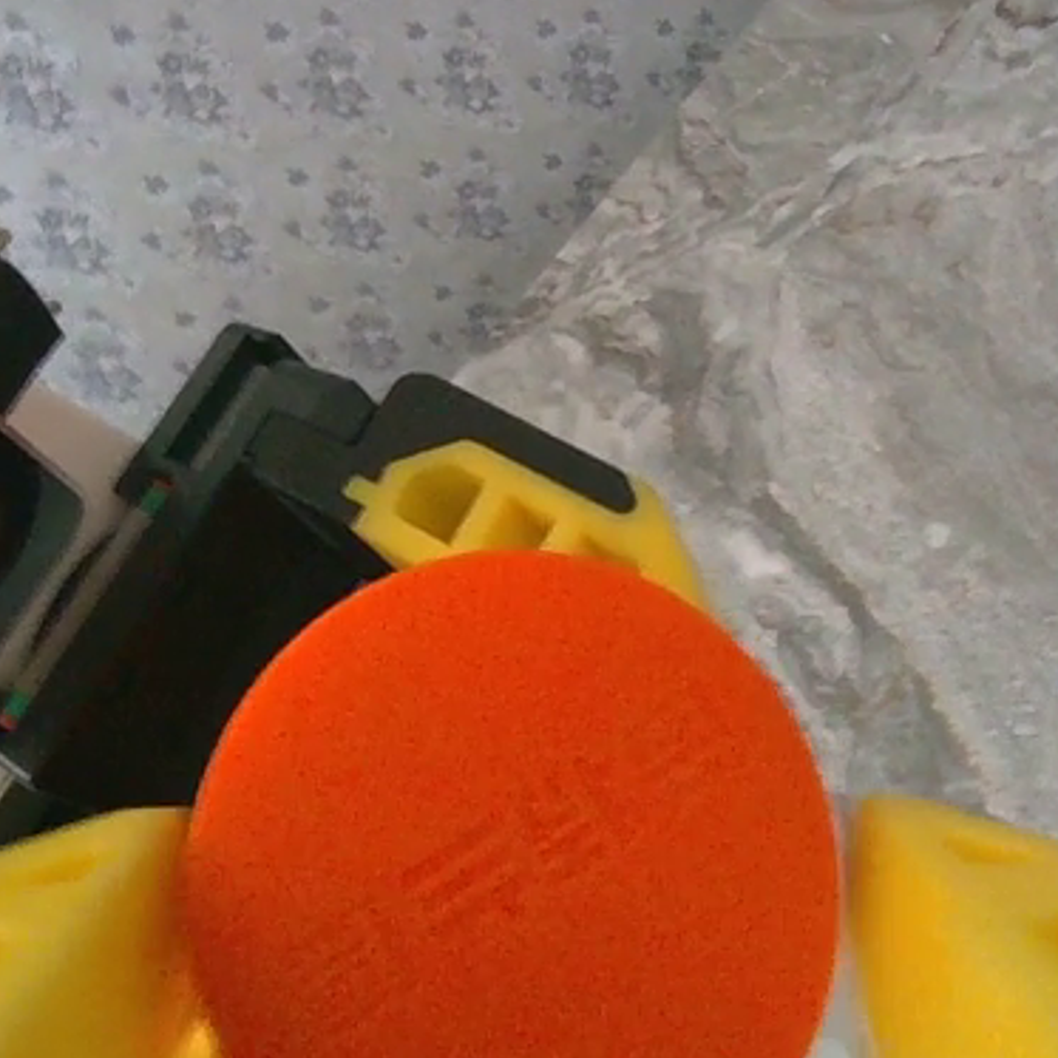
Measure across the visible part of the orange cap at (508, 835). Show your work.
Actual span ≈ 4.7 cm
Edge pixels: (191, 835), (832, 835)
Span in pixels = 832 - 191 = 641 px
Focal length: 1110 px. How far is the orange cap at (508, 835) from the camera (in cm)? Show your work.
Depth = focal length · actual span / span in pixels = 1110 · 4.7 / 641 = 8.1 cm
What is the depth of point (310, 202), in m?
0.708
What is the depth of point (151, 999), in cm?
8.3
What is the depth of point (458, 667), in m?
0.085
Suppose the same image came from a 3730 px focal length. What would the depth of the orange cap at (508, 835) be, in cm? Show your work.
Depth = focal length · actual span / span in pixels = 3730 · 4.7 / 641 = 27.3 cm
